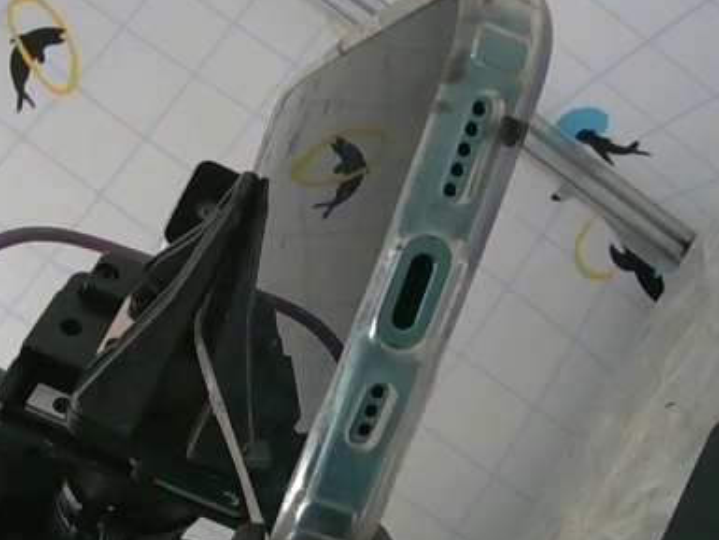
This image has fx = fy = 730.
Q1. Assess if the phone case at (413, 312) is at a larger distance from the camera than the spare phone at (712, 518).
[A] No
[B] Yes
A1. A

Q2. Can you tell if the surface at (51, 21) is more than 1.2 metres away from the camera?
[A] Yes
[B] No
A2. B

Q3. Checking: how far is the surface at (408, 223) from my camera right now?
[A] 0.14 metres
[B] 0.24 metres
[C] 0.08 metres
A3. C

